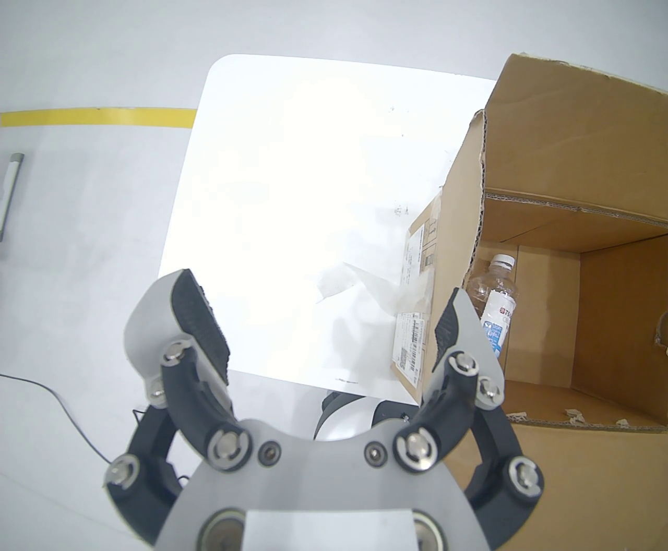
Of the box @ (543, 235) and the spot at (247, 26), the one nearer the lens is the box @ (543, 235).
Between the spot at (247, 26) and the box @ (543, 235), the distance is 1595mm.
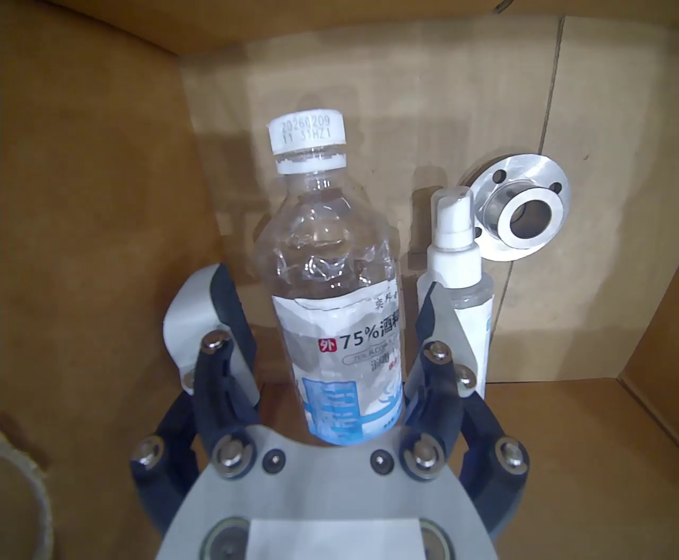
Between the metal flange @ (523, 206) and the spray bottle @ (455, 250), the distance is 42mm.
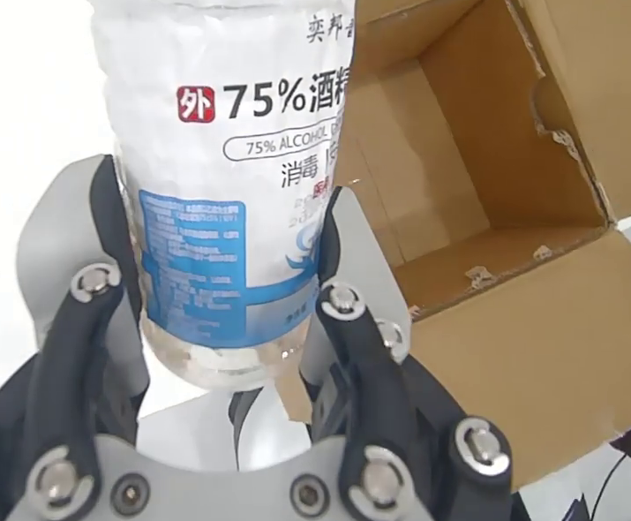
Between the spot at (303, 223) and the spot at (178, 394), the distance is 420mm.
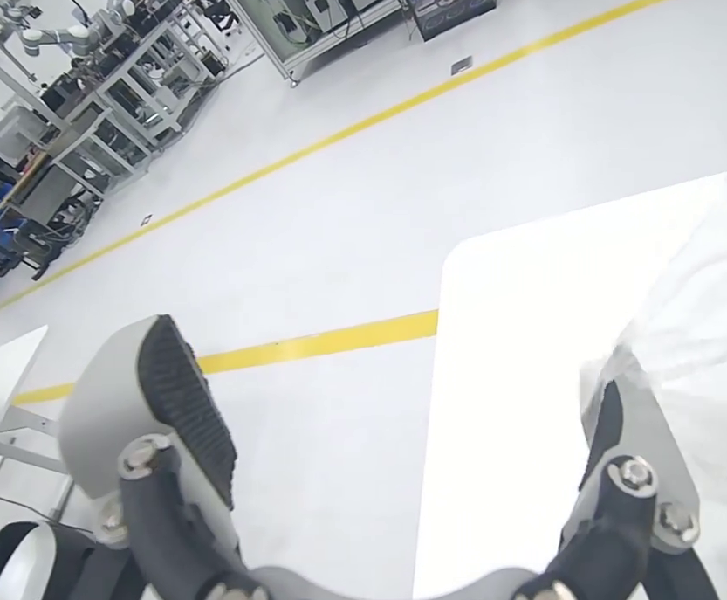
Between the spot at (154, 534) and the spot at (484, 57), the distance is 2409mm.
